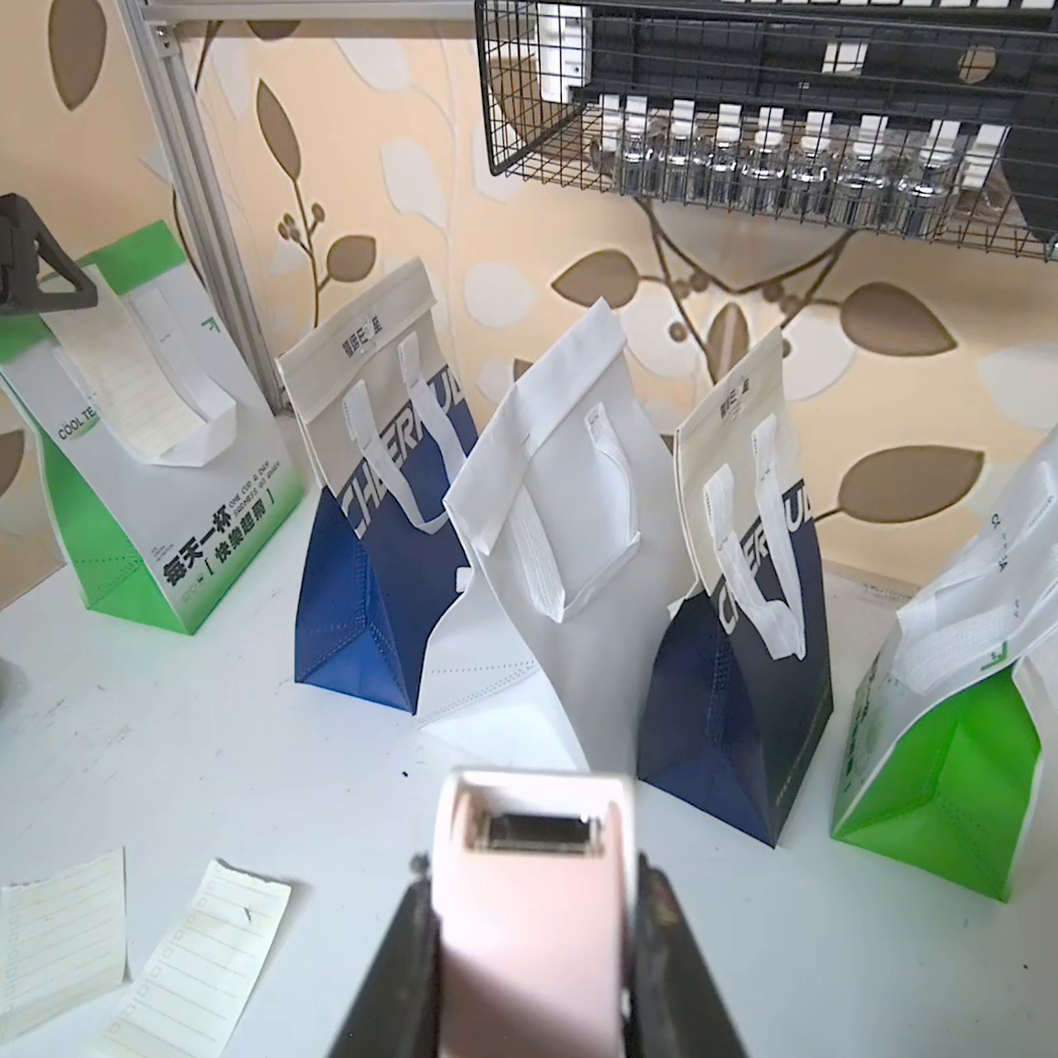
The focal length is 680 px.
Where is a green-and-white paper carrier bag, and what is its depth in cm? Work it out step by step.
Position in the image: (166, 504)
Opposite edges: (47, 494), (253, 381)
Size in pixels = √((253 − 47)² + (494 − 381)²) = 235 px
Real size ≈ 20.9 cm
Depth = focal length × real size ÷ size in pixels = 680 × 20.9 ÷ 235 = 60.5 cm
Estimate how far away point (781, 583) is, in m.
0.40
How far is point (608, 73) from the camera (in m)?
0.38
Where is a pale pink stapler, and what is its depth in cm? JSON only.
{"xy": [534, 970], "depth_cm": 7.3}
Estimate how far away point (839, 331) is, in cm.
54.5
